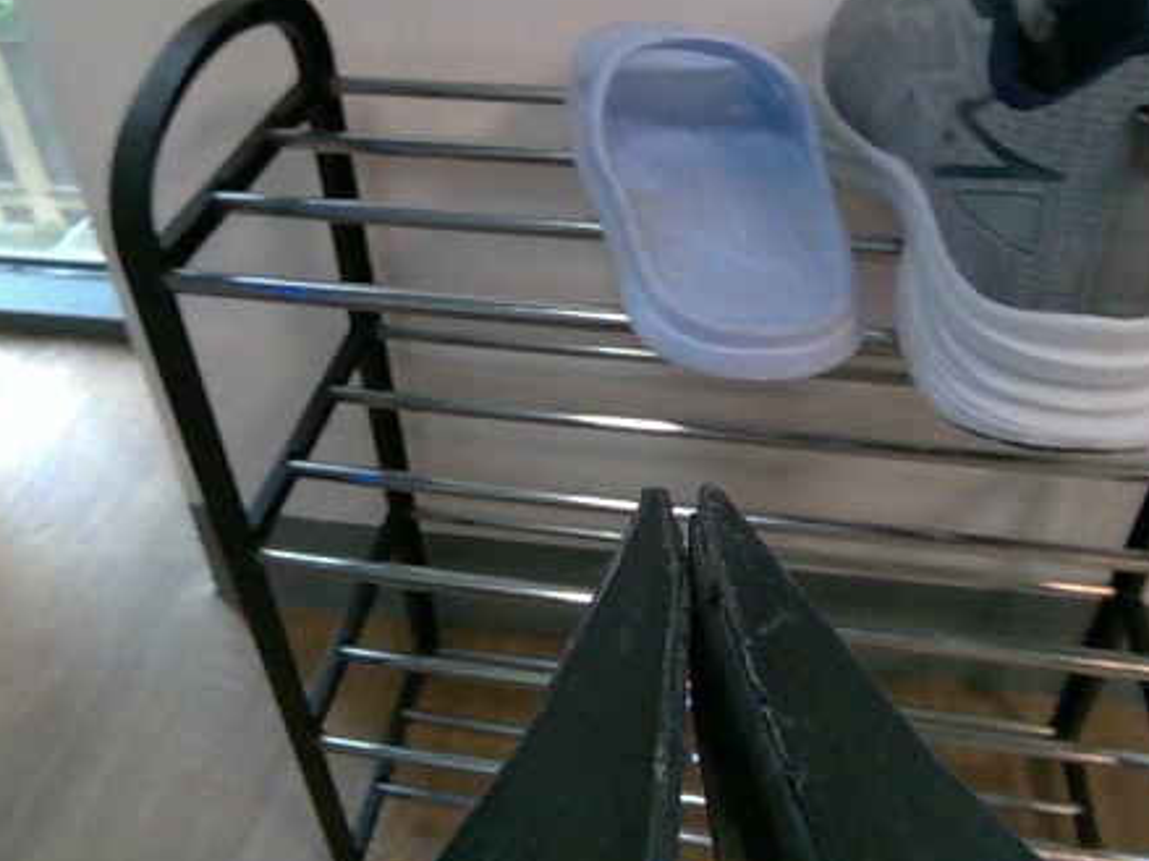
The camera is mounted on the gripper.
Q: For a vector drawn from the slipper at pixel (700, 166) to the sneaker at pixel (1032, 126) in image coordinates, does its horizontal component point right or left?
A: Right
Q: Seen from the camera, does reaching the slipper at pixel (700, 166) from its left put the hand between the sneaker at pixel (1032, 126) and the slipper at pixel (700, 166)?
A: No
